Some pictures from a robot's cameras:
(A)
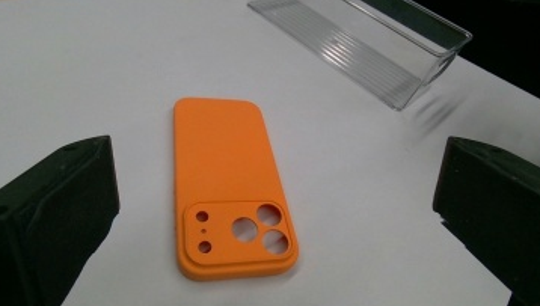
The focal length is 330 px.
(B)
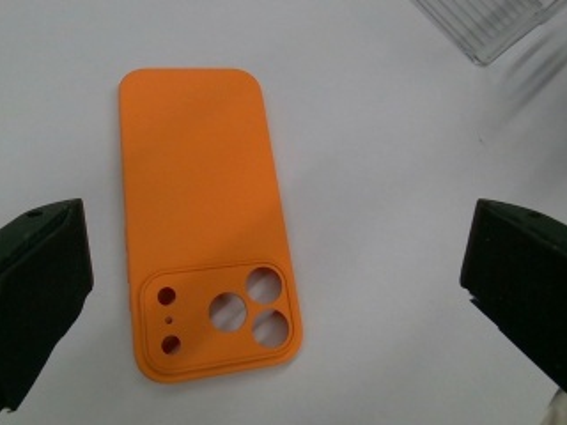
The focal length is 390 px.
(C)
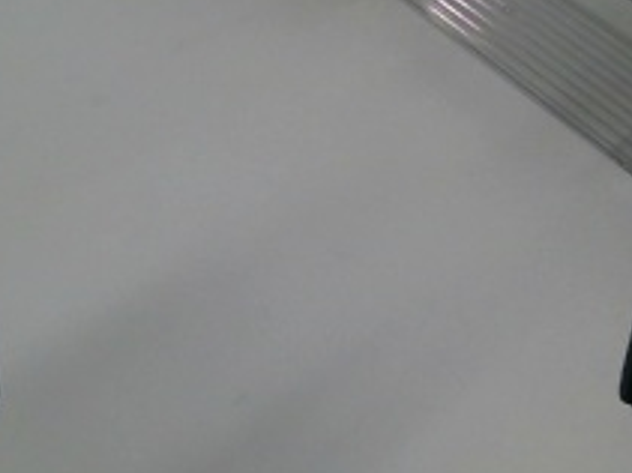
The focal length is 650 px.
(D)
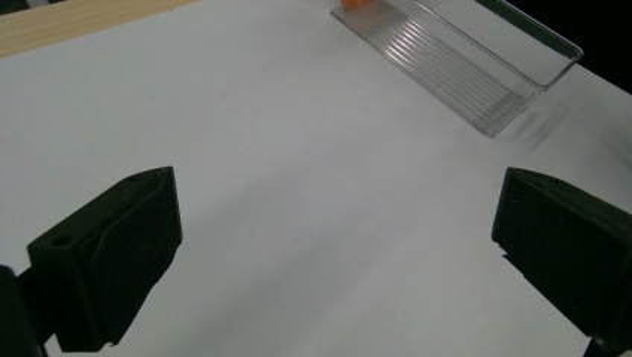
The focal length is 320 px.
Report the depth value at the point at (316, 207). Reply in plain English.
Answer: Close to 26.6 cm.
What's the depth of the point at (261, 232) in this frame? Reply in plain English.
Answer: Depth: 24.7 cm.
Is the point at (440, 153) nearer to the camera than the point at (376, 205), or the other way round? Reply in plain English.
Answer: The point at (376, 205) is closest.
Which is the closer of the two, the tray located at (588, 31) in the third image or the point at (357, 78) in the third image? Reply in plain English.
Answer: The point at (357, 78) in the third image is closer to the camera.
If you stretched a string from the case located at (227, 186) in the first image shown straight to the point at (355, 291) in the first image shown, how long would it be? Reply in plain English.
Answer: That's roughly 10.7 cm.
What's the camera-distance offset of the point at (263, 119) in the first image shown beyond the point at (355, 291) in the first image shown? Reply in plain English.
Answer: by 8.7 cm
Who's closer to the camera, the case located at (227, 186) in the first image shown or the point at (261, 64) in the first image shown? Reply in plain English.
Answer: It's the case located at (227, 186) in the first image shown.
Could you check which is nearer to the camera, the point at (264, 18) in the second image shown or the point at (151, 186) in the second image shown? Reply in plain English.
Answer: Should be the point at (151, 186) in the second image shown.
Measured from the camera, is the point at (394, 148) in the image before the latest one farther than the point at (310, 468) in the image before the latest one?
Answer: yes
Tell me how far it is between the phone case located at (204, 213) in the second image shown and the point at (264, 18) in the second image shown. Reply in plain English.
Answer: That's roughly 13.7 cm.
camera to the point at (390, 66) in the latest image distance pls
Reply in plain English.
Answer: The point at (390, 66) in the latest image sits about 37.5 cm away.
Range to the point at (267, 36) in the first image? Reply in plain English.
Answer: 40.6 cm.
